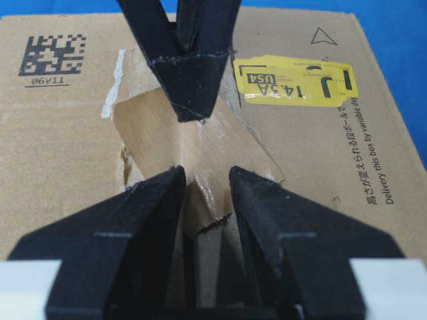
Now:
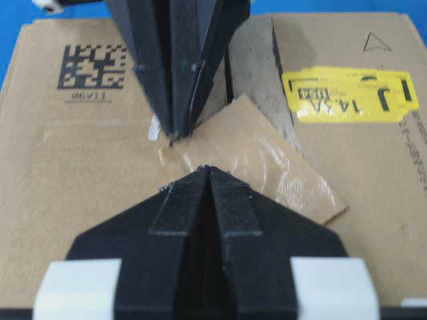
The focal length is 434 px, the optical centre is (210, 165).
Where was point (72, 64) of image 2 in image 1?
[34, 53]
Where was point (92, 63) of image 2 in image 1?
[53, 52]
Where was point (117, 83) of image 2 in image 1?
[75, 68]
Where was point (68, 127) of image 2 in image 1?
[25, 108]
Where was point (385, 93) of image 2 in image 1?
[328, 81]
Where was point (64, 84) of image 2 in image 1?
[25, 71]
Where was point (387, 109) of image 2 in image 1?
[328, 96]
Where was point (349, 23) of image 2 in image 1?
[299, 20]
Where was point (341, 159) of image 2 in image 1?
[282, 138]
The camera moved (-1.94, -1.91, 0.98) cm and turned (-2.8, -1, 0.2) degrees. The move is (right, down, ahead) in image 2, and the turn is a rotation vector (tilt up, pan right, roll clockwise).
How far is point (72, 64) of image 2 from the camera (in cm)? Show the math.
In image 1: (34, 53)
Lens distortion: small
Corrected for the turn = (34, 53) rotated by (2.8, 1, -0.2) degrees = (40, 32)
Parallax in x = 40 − 72 = -32 px
Pixels from centre = 40 − 210 = -170 px
Depth = (focal length × move right − pixels from centre × move ahead) / parallax = (434 × (-1.94) − (-170) × 0.98) / (-32) = (-841.96 − (-166.6)) / (-32) = -675.36 / (-32) = 21.1 cm
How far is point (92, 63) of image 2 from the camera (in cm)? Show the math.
In image 1: (53, 52)
Lens distortion: small
Corrected for the turn = (53, 52) rotated by (2.8, 1, -0.2) degrees = (59, 30)
Parallax in x = 59 − 92 = -33 px
Pixels from centre = 59 − 210 = -151 px
Depth = (focal length × move right − pixels from centre × move ahead) / parallax = (434 × (-1.94) − (-151) × 0.98) / (-33) = (-841.96 − (-147.98)) / (-33) = -693.98 / (-33) = 21.0 cm
